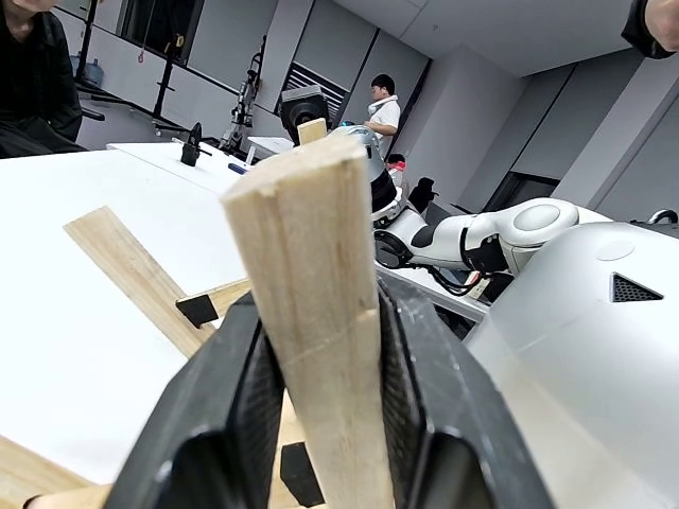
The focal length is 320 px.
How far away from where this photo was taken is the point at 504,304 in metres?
0.259

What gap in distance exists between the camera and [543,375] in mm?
196

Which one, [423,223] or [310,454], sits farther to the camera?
[423,223]

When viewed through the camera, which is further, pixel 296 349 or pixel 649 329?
pixel 649 329

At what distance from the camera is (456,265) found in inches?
15.70

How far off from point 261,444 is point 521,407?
0.637ft

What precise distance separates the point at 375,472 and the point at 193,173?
40.24 inches

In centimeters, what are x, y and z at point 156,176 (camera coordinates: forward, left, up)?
(78.1, 44.2, 22.9)

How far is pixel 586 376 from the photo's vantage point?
0.580 feet

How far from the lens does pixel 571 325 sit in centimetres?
19.8

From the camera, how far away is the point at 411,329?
0.217ft

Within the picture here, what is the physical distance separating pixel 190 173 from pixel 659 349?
103.3 cm

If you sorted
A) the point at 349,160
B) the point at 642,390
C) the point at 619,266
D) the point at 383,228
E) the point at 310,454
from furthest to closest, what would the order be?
the point at 383,228, the point at 619,266, the point at 642,390, the point at 310,454, the point at 349,160

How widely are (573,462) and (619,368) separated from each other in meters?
0.054

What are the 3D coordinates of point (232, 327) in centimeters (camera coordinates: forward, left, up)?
(7.0, 2.3, -1.2)

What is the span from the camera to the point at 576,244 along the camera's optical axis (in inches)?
9.32

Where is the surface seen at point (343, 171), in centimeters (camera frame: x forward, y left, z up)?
(5.7, -0.1, 1.8)

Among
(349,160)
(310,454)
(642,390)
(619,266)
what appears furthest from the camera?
(619,266)

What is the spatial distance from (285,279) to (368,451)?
0.062 meters

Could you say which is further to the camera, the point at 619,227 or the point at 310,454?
the point at 619,227

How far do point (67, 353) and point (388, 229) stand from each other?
1.199 feet

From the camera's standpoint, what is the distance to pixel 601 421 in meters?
0.162

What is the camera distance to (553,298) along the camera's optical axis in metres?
0.221
